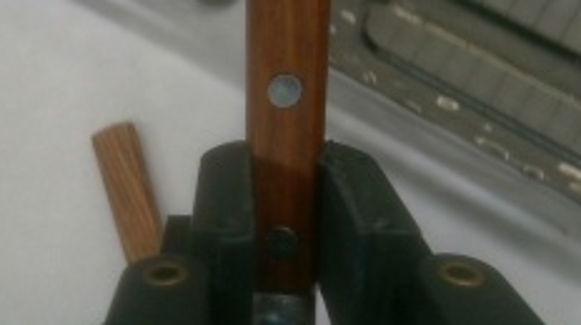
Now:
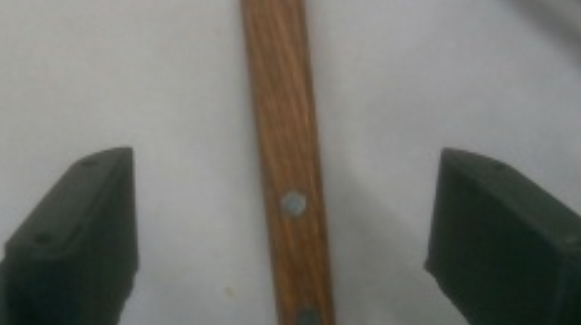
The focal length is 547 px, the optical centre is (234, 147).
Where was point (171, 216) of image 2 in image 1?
[73, 319]
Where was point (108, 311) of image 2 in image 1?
on the gripper
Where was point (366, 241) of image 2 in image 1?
hidden
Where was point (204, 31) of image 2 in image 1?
[74, 176]
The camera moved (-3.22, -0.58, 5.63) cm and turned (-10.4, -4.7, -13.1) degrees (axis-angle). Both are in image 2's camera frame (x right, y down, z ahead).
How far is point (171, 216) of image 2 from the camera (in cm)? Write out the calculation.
In image 1: (73, 319)
Lens distortion: small
Without the rotation = (73, 319) rotated by (10.4, 4.7, 13.1) degrees = (103, 180)
Parallax in x = 103 - 171 = -68 px
Pixels from centre = 103 - 234 = -131 px
Depth = (focal length * move right - pixels from centre * move ahead) / parallax = (547 * (-3.22) - (-131) * 5.63) / (-68) = (-1761.34 - (-737.53)) / (-68) = -1023.81 / (-68) = 15.1 cm
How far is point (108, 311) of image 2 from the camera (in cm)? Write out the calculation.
In image 1: it moves with the camera, so can't triangulate
Depth ≈ 8.3 cm
